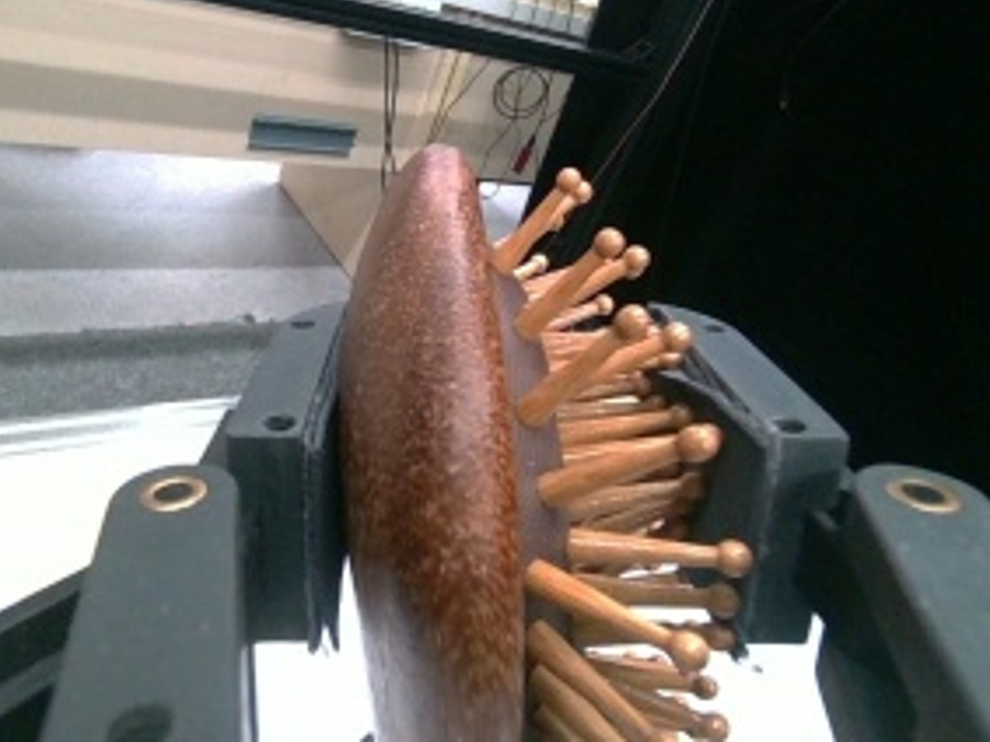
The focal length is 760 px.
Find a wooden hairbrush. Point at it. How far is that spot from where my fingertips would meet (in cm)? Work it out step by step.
Where the fingertips would meet: pixel (490, 372), depth ≈ 11.4 cm
Wooden hairbrush: pixel (463, 544), depth ≈ 7.1 cm
Forward = object depth - fingertip depth = 7.1 - 11.4 = -4.3 cm
Right of the fingertips ≈ -0.6 cm
Down from the fingertips ≈ 1.3 cm
Distance = sqrt(forward^2 + right^2 + down^2) = sqrt((-4.3)^2 + (-0.6)^2 + 1.3^2) = 4.5 cm
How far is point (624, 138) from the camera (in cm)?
130.7
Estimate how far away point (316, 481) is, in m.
0.08
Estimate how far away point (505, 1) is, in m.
1.43
